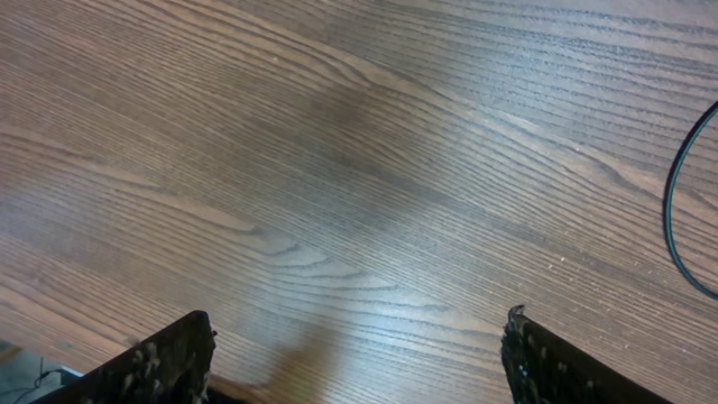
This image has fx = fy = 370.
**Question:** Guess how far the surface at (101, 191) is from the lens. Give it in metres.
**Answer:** It's roughly 0.337 metres from the lens.

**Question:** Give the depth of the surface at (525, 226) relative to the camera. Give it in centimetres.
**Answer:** I'd say 28.5 centimetres.

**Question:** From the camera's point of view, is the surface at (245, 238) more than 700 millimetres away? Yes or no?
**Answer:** No.

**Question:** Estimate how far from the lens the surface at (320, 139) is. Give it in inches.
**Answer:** 11.4 inches or so.

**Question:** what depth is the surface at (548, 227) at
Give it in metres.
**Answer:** Around 0.283 metres.

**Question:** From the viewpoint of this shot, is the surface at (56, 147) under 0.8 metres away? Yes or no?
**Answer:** Yes.

